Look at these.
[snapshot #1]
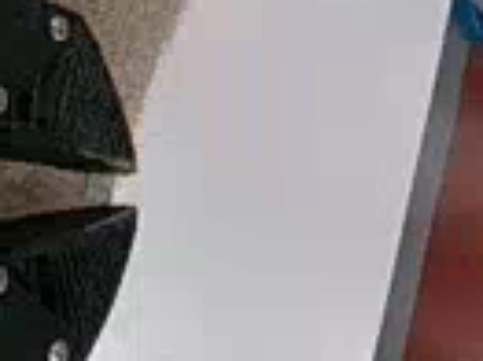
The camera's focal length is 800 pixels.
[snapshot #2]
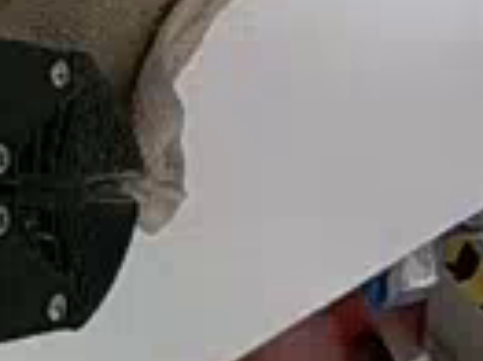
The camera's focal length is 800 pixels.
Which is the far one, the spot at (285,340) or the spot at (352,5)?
spot at (285,340)
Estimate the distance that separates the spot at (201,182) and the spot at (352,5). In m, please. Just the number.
0.132
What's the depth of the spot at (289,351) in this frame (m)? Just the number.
2.583
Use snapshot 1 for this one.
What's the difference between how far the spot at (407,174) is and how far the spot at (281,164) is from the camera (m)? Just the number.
0.071
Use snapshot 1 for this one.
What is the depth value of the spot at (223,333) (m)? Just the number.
0.300
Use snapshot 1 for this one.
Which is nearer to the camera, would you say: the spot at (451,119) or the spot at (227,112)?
spot at (227,112)
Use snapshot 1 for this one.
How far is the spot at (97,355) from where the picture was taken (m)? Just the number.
0.258
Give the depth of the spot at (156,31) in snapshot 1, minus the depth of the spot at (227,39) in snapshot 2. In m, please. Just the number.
-0.153
